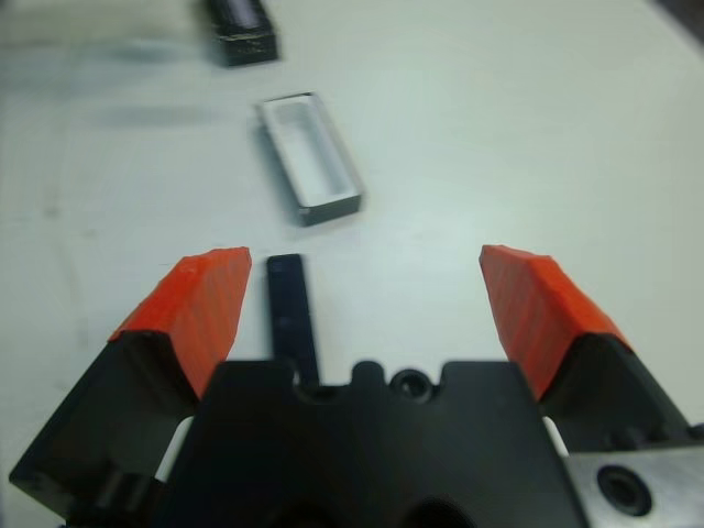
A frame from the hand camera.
Does the box near [311, 155] appear deeper in the image than pixel [504, 88]? nope
Relative to the camera, is the lid near [239, 32] nearer than pixel [171, 347]? nope
Say the depth of pixel [274, 187]. Use cm. 25.1
In three-dimensional space, how far apart are the box near [311, 155] and the lid near [239, 32]? Use cm. 12.2
is pixel [103, 250] further away than 9 centimetres from cam yep
Give the depth of pixel [609, 304] relative to the camera. Use cm. 24.7
